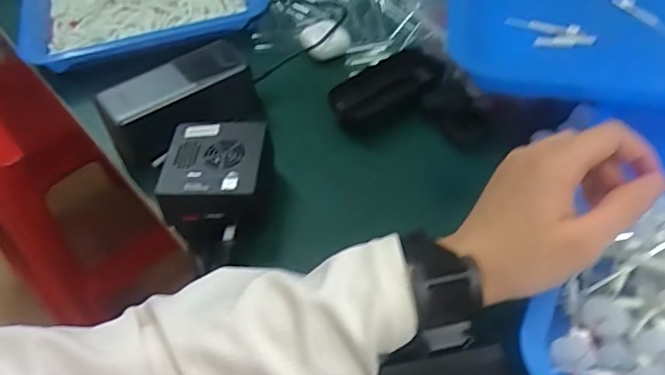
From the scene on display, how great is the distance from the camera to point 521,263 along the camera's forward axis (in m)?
0.275

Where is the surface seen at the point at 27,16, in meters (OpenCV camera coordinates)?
(-0.343, -0.192, 0.599)

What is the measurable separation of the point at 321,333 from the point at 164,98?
0.832ft

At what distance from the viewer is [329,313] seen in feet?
0.916

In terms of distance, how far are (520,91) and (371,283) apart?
0.646ft

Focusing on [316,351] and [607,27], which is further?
[607,27]

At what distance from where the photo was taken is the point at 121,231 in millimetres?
1380

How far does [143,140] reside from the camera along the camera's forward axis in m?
0.443

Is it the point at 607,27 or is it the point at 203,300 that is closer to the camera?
the point at 203,300

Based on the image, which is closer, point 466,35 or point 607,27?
point 466,35

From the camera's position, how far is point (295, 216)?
1.397 feet

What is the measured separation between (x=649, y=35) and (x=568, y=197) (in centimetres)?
25.2

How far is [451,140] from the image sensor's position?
458 mm

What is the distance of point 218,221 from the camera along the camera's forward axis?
1.277 feet

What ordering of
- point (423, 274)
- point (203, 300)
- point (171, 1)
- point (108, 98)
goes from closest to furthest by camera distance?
point (423, 274), point (203, 300), point (108, 98), point (171, 1)

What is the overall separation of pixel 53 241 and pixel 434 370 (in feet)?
2.924

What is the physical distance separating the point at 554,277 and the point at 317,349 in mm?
128

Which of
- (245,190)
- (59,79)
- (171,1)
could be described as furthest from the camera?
(171,1)

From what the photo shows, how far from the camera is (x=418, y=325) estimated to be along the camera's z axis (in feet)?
0.929

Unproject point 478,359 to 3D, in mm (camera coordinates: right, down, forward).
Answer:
(80, 94, 290)

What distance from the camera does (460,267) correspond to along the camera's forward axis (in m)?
0.277

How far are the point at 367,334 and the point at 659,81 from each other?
29.7cm

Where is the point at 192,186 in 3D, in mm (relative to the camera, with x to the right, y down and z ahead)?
(-98, -1, 372)
